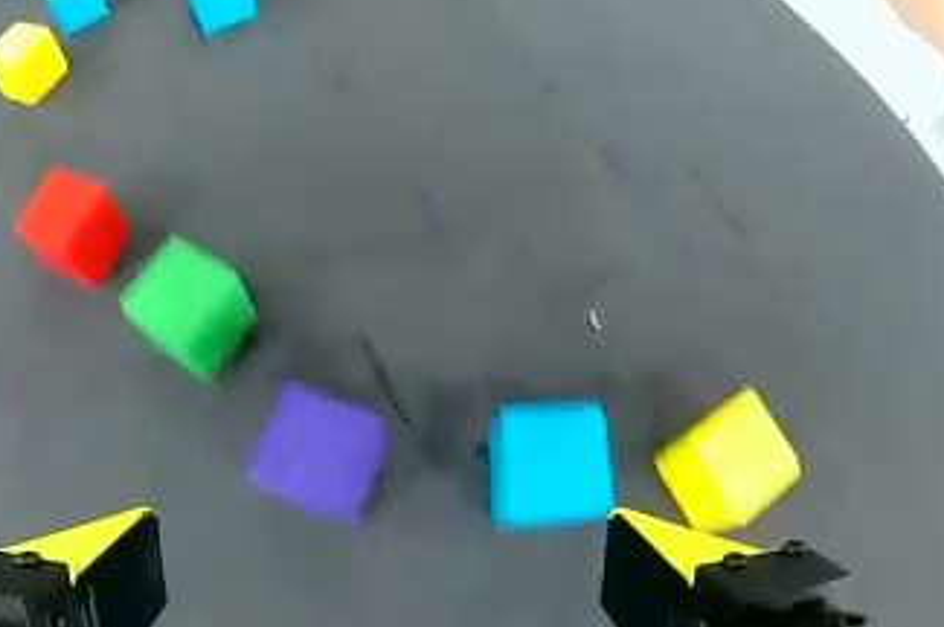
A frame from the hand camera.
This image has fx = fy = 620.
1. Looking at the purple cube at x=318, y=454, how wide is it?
32 mm
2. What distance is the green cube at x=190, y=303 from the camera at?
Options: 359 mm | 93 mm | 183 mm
183 mm
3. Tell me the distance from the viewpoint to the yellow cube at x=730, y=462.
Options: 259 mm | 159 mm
159 mm
